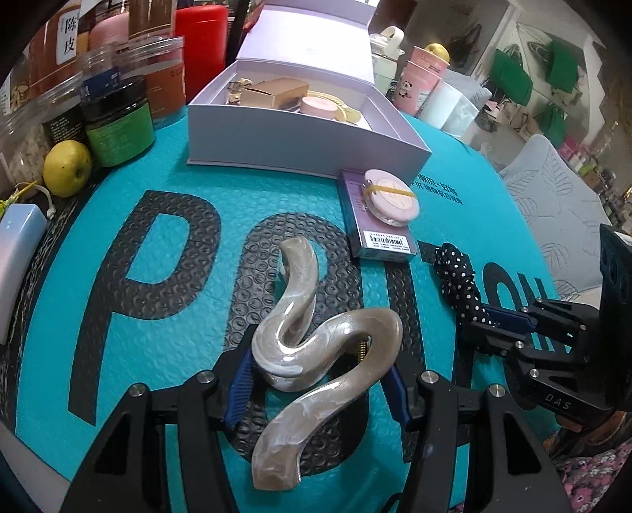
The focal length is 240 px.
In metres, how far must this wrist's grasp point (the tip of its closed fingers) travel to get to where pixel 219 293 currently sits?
0.058

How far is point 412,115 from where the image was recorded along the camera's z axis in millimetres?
444

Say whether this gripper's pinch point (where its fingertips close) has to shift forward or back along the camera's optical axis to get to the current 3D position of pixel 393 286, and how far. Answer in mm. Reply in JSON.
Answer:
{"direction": "forward", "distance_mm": 38}

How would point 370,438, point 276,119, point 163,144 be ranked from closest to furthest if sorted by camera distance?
point 370,438 → point 276,119 → point 163,144

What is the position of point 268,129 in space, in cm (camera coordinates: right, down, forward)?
(-3.7, -10.9, 16.8)

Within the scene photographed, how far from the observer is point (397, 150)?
0.192m

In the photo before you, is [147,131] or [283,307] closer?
[283,307]

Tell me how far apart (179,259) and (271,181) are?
10.1 cm

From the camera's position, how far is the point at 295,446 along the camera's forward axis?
7.1 cm

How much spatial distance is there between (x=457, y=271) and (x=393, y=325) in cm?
11.1

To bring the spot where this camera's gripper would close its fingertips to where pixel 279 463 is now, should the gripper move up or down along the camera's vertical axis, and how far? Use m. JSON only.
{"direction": "down", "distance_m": 0.037}

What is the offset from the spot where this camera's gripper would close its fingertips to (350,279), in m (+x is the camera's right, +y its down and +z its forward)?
(0.024, -0.026, 0.032)

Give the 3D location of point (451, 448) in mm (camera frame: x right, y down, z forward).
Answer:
(36, 48, 42)

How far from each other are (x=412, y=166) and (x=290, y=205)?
0.127m

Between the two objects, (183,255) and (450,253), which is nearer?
(183,255)

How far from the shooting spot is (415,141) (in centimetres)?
21.7

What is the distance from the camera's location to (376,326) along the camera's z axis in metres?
0.092

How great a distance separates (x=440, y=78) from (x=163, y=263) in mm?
586

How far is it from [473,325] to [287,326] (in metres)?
0.135

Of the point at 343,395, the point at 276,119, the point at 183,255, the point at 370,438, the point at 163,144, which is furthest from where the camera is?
the point at 163,144

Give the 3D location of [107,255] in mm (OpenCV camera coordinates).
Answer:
(-140, -7, 119)

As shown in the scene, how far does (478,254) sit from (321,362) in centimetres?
23.1

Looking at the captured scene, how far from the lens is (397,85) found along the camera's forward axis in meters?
0.417

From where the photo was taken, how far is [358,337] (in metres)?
0.096

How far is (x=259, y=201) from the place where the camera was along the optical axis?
0.583 feet

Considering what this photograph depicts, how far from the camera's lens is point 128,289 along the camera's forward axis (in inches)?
4.46

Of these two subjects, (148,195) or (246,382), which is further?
(148,195)
